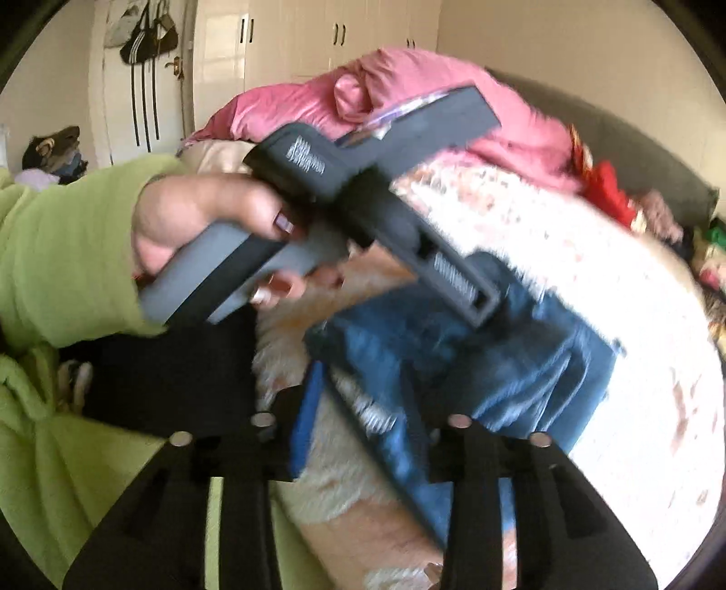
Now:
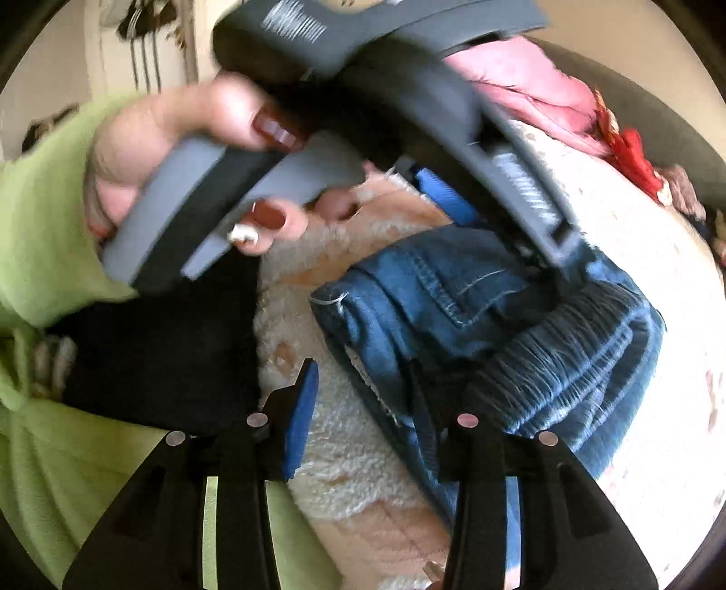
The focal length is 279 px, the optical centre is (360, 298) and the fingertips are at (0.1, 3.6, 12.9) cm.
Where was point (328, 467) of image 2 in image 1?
[319, 475]
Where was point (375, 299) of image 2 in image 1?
[355, 336]
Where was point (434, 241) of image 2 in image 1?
[401, 295]
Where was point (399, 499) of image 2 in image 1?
[376, 498]
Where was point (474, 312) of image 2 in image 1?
[432, 346]
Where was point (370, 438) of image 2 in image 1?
[352, 450]
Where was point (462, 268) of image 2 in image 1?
[421, 316]
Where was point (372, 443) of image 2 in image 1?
[354, 454]
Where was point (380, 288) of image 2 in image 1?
[359, 328]
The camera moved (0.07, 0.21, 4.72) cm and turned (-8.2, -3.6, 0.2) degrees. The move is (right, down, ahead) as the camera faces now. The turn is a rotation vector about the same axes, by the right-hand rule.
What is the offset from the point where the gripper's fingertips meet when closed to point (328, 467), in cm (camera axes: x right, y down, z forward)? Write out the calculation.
Match in image 1: (319, 475)
Lens distortion: too large to triangulate
Depth ≈ 14.7 cm
Right of the camera ≈ -1.9 cm
Down from the camera ≈ 10.3 cm
Offset = (right, down, depth) − fingertips = (-1.9, 10.3, 14.7) − (0.1, 3.6, 12.9) = (-2.0, 6.7, 1.8) cm
Between the fingers? no
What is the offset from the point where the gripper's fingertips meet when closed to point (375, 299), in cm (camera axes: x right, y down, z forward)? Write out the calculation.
Match in image 1: (355, 336)
Lens distortion: small
With the camera's turn undone = (355, 336) rotated by (8.2, 3.6, -0.2) degrees = (373, 296)
Shift in y = 296 − 299 = -3 px, too small to triangulate
Depth ≈ 13.6 cm
Right of the camera = (x − centre x) × depth ÷ focal length = (375 − 360) × 13.6 ÷ 279 = 0.7 cm
Down from the camera = (y − centre y) × depth ÷ focal length = (299 − 298) × 13.6 ÷ 279 = 0.0 cm
Offset = (right, down, depth) − fingertips = (0.7, 0.0, 13.6) − (0.1, 3.6, 12.9) = (0.6, -3.6, 0.7) cm
Between the fingers? no
